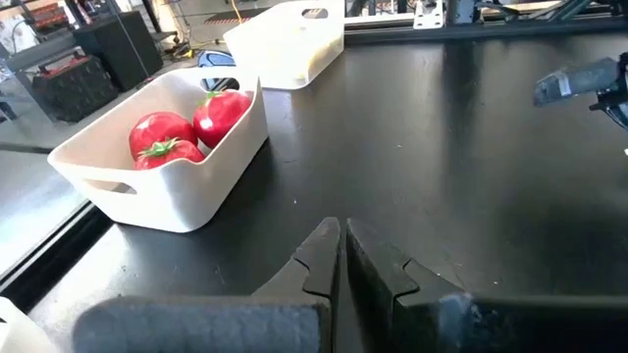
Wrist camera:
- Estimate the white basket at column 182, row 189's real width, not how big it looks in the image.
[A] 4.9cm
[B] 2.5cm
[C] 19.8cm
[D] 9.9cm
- C
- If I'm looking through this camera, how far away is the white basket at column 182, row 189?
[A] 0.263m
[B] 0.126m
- A
